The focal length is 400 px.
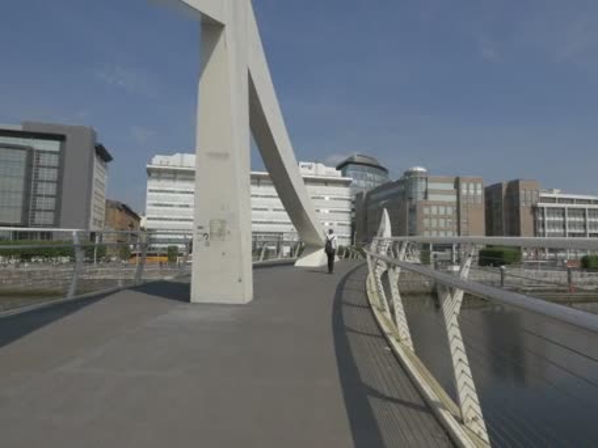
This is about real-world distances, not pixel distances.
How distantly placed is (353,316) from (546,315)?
3.91 meters

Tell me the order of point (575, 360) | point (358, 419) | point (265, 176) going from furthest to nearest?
point (265, 176) > point (575, 360) > point (358, 419)

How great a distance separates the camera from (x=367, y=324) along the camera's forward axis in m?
4.52

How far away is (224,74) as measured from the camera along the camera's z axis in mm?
5580

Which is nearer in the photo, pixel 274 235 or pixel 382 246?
pixel 382 246

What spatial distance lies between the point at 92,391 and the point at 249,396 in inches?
37.5

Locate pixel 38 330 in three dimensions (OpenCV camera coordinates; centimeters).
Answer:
(-249, 102, 397)

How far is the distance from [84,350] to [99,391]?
3.23 feet

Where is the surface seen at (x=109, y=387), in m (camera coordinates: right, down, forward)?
(-1.16, 1.01, 2.54)

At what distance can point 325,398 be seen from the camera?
7.73 feet

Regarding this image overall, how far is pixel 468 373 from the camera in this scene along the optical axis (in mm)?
1942

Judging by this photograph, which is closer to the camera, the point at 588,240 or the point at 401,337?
the point at 588,240

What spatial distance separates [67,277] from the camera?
6232 millimetres

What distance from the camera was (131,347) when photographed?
3.39 m

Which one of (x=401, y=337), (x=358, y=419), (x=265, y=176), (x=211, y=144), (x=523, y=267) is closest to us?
(x=358, y=419)

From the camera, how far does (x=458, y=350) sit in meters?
2.08

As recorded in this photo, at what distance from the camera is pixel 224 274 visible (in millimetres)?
5675

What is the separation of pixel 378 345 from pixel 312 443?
1807 millimetres

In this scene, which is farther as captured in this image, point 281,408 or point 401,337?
point 401,337

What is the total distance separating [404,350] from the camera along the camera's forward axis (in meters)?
3.23

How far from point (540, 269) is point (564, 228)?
290ft

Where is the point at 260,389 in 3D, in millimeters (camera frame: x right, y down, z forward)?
(-235, 1026, 2508)

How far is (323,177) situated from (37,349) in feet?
234
